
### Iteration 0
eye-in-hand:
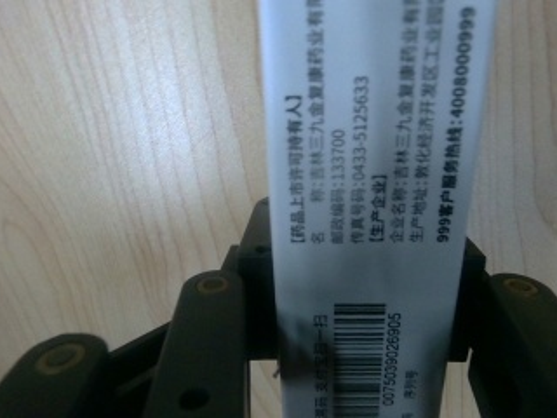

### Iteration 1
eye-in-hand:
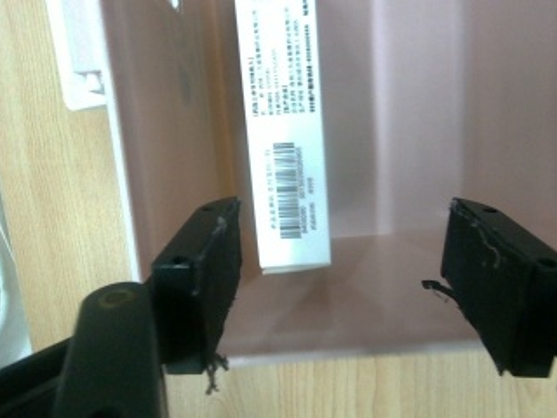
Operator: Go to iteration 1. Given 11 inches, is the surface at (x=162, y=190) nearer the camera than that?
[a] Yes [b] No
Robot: [a]
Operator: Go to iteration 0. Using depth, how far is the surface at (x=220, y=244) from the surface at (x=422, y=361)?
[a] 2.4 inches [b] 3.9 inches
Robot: [b]
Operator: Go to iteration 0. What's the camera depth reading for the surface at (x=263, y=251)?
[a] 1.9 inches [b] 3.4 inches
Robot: [b]
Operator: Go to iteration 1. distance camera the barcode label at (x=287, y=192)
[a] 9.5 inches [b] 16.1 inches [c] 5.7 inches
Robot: [c]
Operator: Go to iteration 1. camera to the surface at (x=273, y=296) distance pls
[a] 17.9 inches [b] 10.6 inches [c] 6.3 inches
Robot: [c]
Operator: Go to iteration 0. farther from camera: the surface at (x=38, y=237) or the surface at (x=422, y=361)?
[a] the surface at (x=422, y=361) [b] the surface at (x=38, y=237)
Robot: [b]
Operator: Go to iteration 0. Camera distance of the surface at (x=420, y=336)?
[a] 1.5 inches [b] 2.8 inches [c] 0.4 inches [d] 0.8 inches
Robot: [b]
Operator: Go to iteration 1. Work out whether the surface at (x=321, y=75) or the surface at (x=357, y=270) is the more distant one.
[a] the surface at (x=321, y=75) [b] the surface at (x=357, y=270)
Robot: [a]
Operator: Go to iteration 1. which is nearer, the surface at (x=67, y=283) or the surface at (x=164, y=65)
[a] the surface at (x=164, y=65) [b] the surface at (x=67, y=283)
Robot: [a]
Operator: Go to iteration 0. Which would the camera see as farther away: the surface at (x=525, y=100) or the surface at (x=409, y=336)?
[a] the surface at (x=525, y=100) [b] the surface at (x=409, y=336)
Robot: [a]
